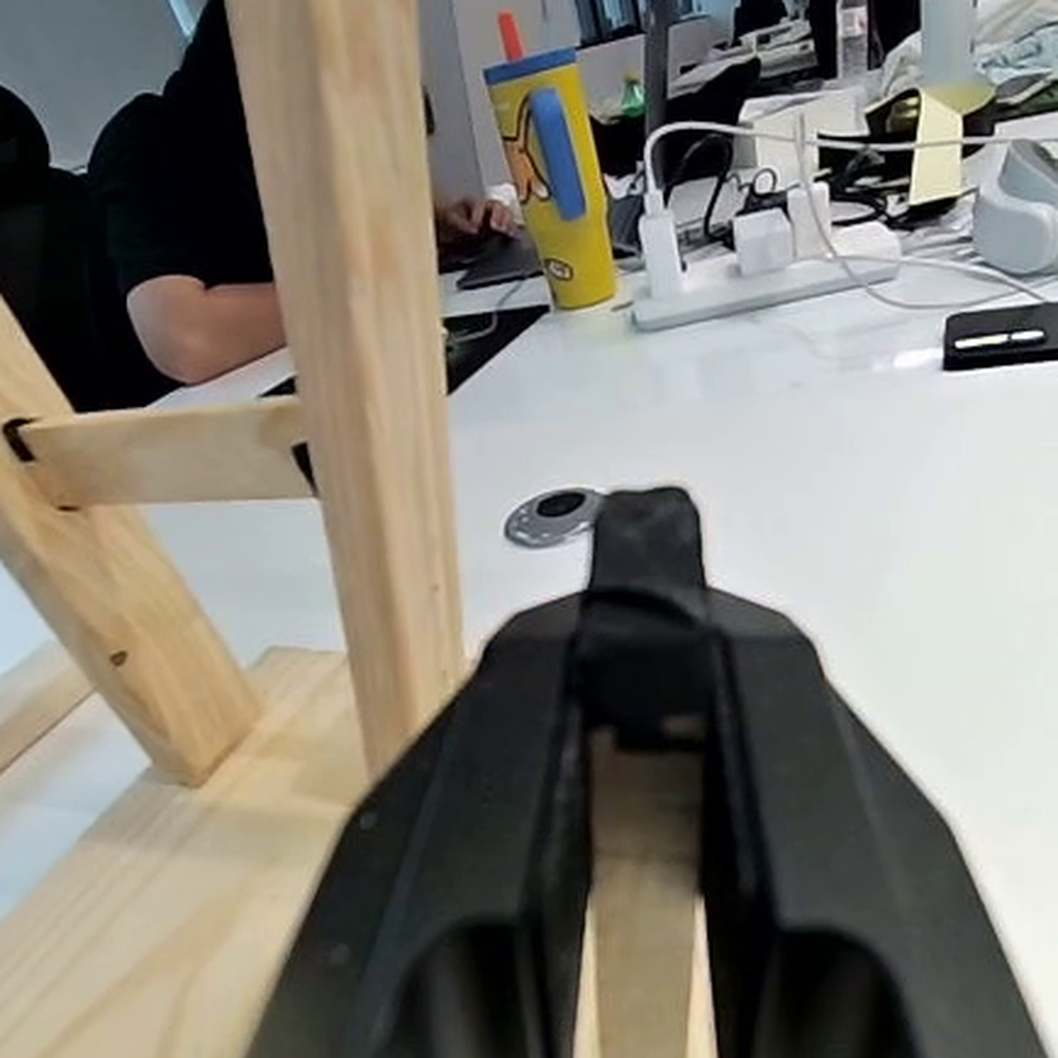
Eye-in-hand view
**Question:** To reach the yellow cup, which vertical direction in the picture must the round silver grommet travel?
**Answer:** up

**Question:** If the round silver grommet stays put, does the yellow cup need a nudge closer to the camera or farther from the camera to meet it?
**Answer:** closer

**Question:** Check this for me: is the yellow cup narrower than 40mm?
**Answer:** no

